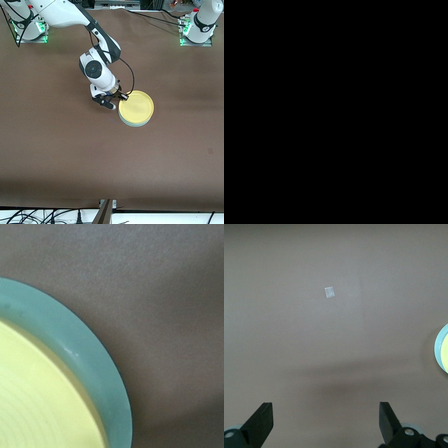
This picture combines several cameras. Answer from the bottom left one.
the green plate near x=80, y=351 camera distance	7.1 in.
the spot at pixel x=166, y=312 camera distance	6.7 in.
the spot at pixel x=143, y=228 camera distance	6.4 in.
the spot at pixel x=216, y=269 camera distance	6.1 in.
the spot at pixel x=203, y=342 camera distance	6.5 in.
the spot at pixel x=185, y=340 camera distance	6.6 in.
